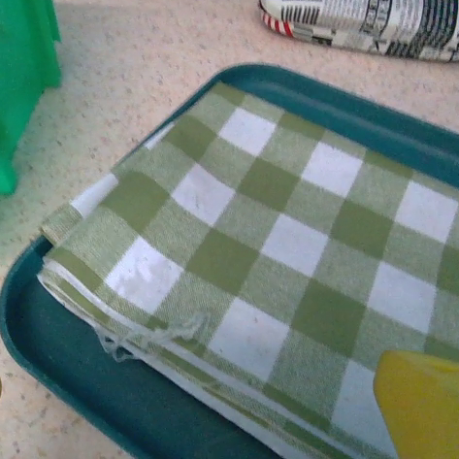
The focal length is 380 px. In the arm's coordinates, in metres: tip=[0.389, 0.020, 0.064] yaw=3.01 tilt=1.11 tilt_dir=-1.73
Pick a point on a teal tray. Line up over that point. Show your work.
Teal tray: pixel (77, 366)
Spot straight below the gripper: (177, 412)
Offset right in the image ≈ -0.036 m
Offset up in the image ≈ 0.016 m
Image right, in the arm's axes = (cos(yaw), sin(yaw)) = (cos(3.01), sin(3.01)) = (-0.991, 0.131)
Image up, in the arm's axes = (-sin(yaw), cos(yaw)) = (-0.131, -0.991)
Move = offset right · image right + offset up · image up = -0.036 · (-0.991, 0.131) + 0.016 · (-0.131, -0.991) = (0.034, -0.021) m
Target = tip + move = (0.389, 0.020) + (0.034, -0.021) = (0.423, -0.001) m
Length of the move = √(0.034² + (-0.021)²) = 0.040 m
Lined up already (within 0.02 m)? 0.040 ≥ 0.02, so no
